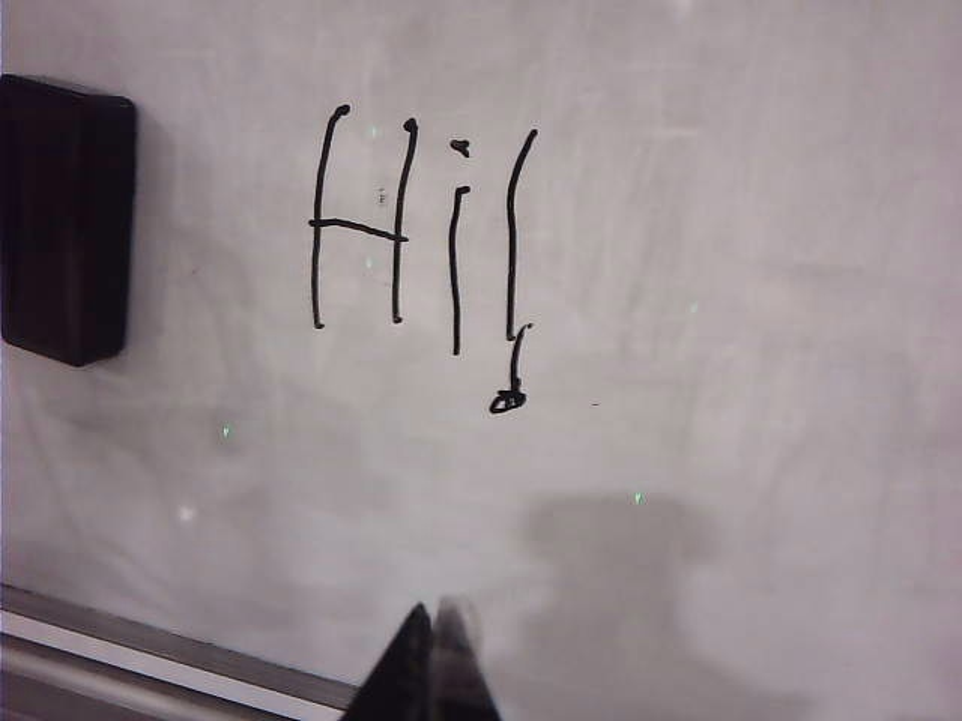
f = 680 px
the writing at [399, 238] distance (gripper tips): 0.22 m
closest to fingertips between the grey ledge at [151, 661] and the eraser at [63, 218]: The eraser
the whiteboard at [752, 226] side-to-side offset from the gripper axis: Right 0.10 m
the whiteboard at [752, 226] depth along approach from the gripper tips: 0.19 m
